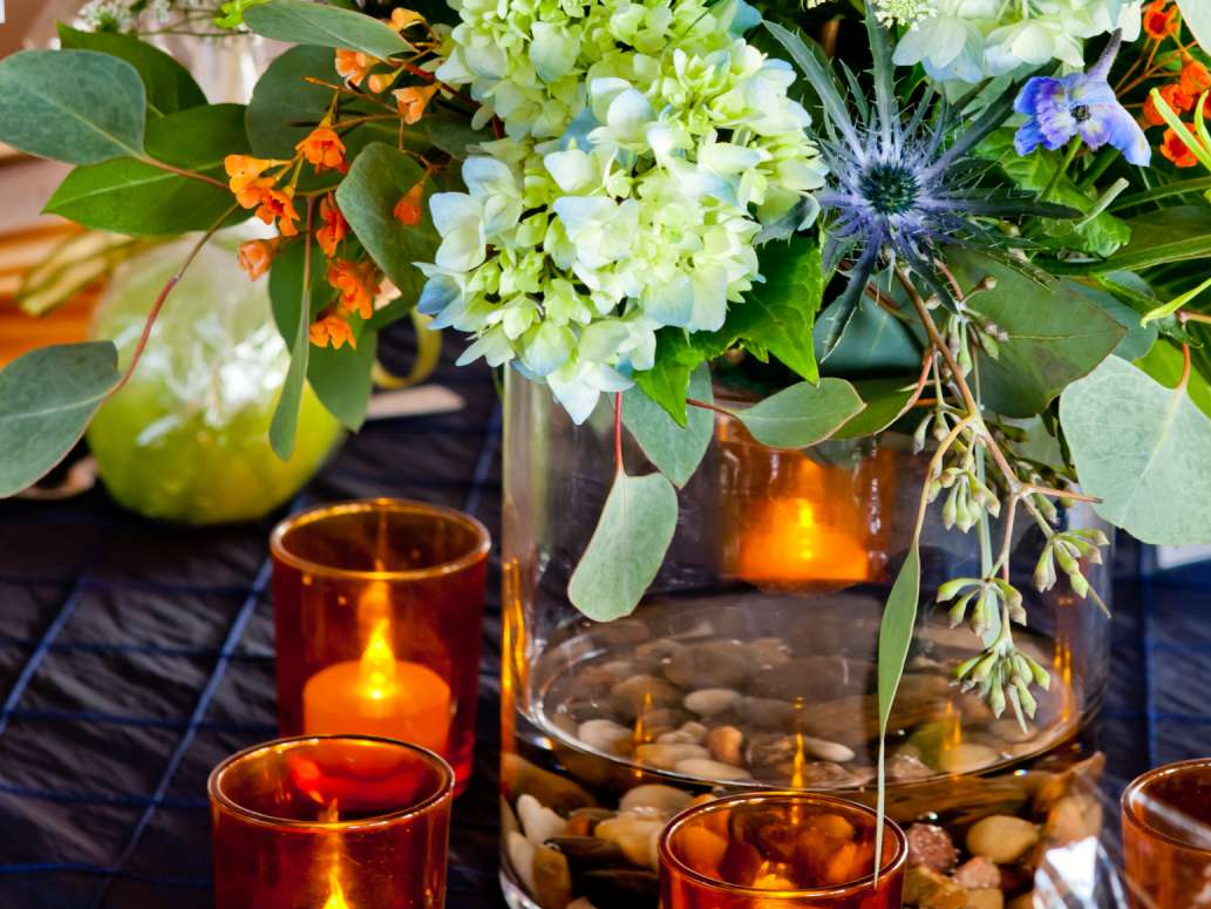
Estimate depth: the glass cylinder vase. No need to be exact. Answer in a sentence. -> The camera sees the glass cylinder vase at a depth of 1015 mm.
